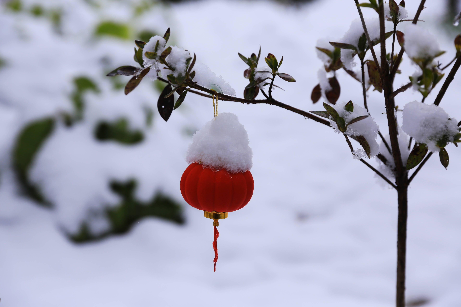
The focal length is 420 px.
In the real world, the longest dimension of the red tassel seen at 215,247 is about 3.3 centimetres.
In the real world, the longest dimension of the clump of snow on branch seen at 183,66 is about 6.4 centimetres.
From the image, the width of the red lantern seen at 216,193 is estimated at 4.7 centimetres.
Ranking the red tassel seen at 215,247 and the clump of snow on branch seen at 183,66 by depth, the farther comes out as the red tassel.
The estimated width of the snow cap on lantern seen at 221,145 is 4.1 centimetres.
